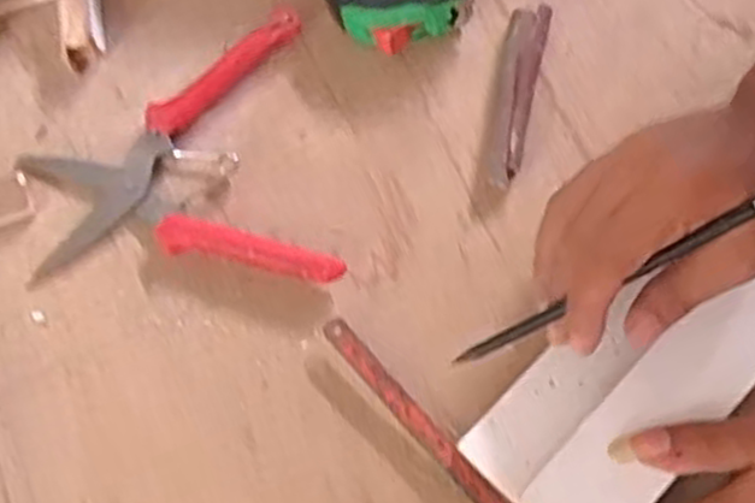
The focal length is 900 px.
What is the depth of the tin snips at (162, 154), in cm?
47.2
